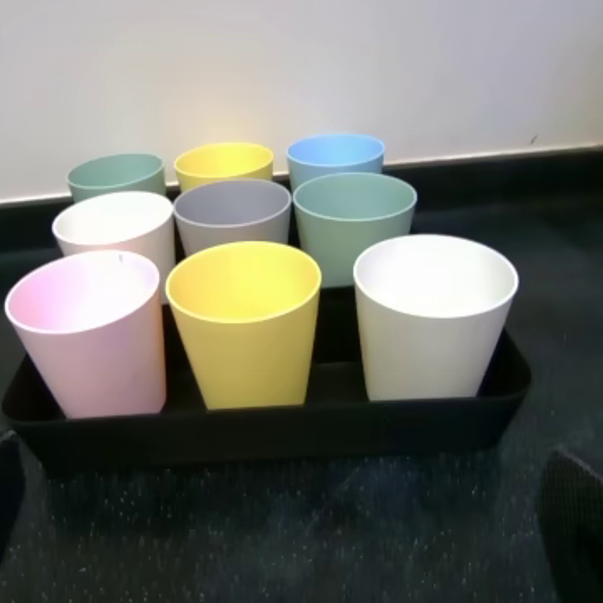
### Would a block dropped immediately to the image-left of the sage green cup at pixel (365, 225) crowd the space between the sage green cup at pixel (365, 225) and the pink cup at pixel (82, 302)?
Yes.

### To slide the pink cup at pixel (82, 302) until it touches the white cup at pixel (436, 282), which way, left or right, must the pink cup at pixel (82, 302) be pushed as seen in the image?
Right.

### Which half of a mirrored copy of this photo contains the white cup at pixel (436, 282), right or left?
Left.

